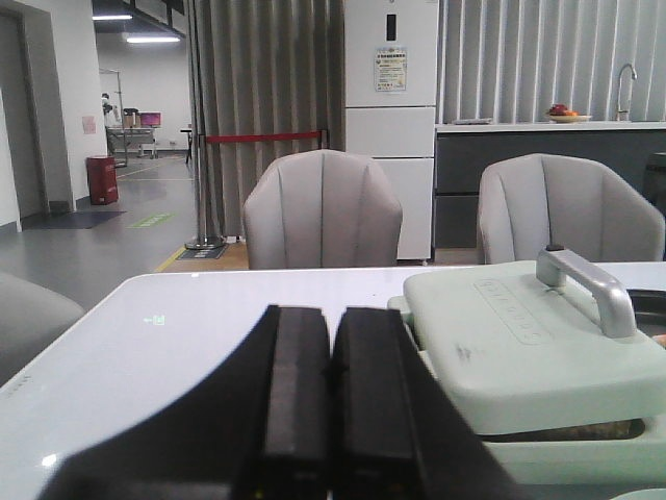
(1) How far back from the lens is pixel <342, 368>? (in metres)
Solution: That's 0.091 metres.
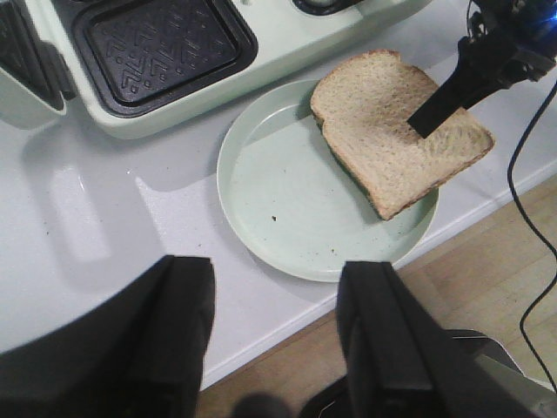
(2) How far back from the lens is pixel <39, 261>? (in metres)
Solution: That's 0.349 metres.
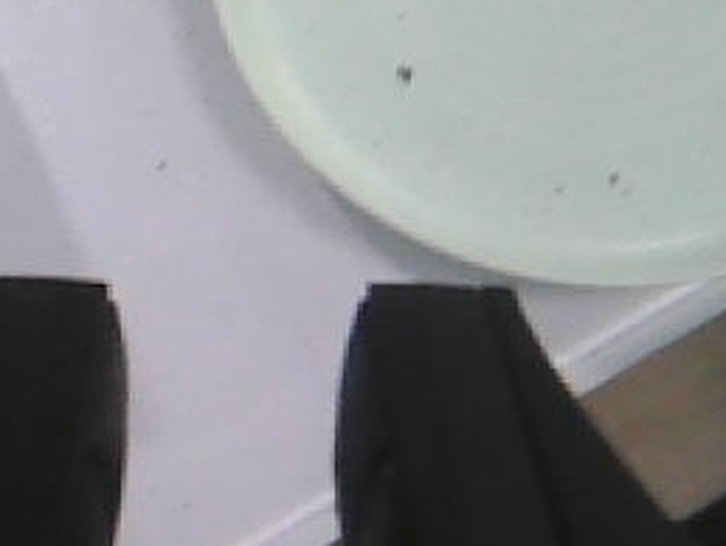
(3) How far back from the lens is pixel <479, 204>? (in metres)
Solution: That's 0.335 metres.
